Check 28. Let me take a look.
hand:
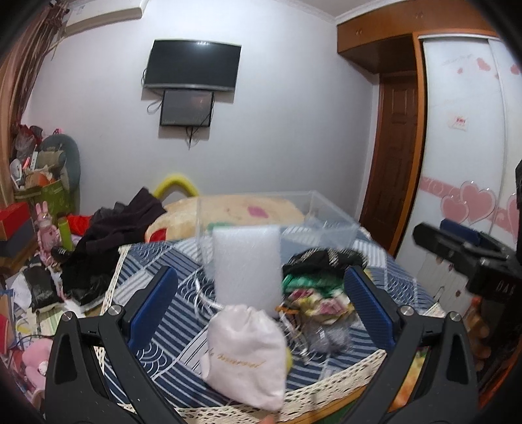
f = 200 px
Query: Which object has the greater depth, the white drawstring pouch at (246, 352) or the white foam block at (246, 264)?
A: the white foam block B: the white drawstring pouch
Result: A
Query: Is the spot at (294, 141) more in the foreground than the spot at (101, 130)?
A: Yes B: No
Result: B
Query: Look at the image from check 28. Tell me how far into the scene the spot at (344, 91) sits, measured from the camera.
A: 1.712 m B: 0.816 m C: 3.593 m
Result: A
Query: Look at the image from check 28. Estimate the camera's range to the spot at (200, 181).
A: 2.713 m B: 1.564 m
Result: B
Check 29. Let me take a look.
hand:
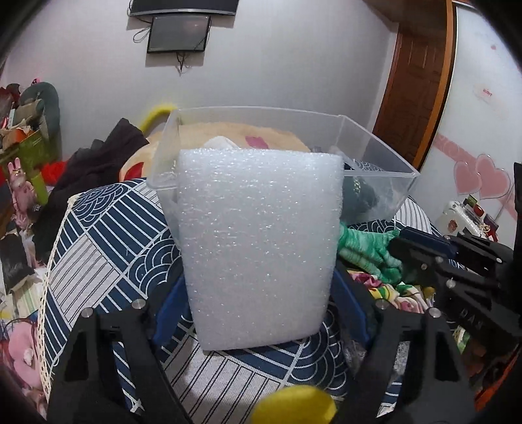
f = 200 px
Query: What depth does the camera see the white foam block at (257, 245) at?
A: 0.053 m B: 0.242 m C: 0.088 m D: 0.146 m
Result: C
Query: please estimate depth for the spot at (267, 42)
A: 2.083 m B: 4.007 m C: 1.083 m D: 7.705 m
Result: C
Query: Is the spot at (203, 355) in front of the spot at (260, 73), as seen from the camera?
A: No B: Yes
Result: B
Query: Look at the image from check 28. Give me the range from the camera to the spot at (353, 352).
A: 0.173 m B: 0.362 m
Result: A
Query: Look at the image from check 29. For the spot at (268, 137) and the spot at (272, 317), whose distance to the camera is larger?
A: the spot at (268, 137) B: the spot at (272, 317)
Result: A
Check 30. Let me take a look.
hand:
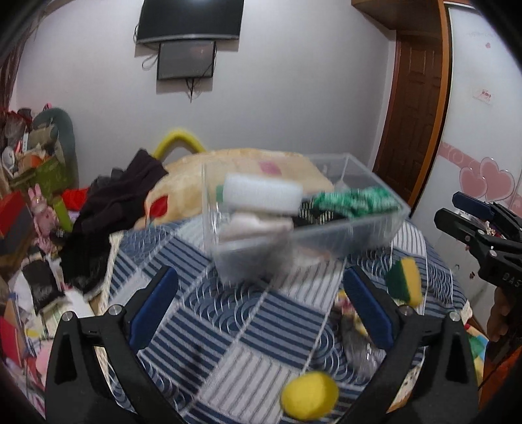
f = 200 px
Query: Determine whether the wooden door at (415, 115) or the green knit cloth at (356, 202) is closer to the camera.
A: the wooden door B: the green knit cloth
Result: B
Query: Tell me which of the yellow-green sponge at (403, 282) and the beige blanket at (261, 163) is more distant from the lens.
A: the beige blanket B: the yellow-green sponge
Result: A
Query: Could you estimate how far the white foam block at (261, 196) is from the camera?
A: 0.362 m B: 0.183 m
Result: B
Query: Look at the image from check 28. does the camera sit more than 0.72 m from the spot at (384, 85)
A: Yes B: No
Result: A
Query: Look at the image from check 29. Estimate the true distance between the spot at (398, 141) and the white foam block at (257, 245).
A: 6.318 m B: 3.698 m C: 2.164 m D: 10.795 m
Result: C
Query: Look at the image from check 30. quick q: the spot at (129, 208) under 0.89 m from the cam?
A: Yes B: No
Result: A
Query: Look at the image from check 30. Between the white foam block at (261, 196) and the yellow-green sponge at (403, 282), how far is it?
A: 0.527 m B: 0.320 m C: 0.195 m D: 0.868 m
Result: C
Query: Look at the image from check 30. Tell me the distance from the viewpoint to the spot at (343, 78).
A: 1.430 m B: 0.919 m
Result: A
